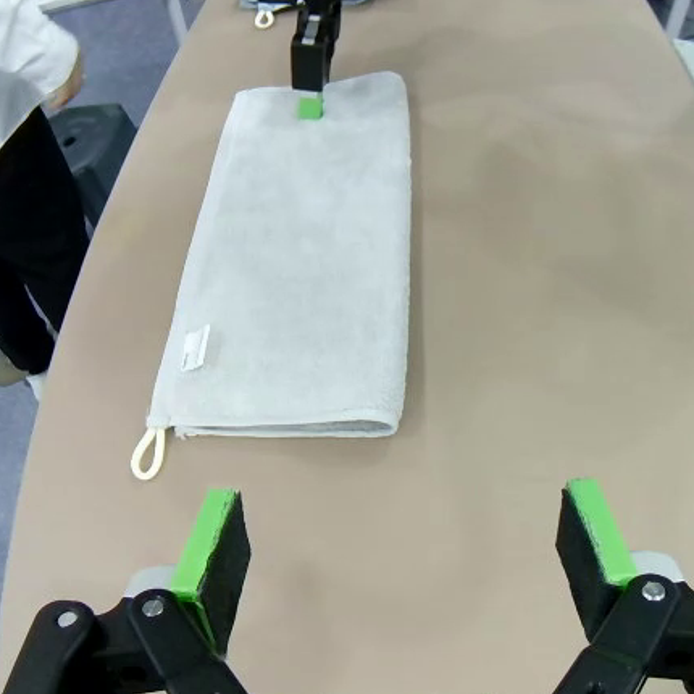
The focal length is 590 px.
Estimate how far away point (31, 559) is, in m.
0.33
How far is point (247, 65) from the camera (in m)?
0.58
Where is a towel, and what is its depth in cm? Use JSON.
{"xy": [286, 342], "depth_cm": 41.1}
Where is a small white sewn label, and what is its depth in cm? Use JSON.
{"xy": [194, 355], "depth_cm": 40.5}
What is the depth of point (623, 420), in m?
0.38
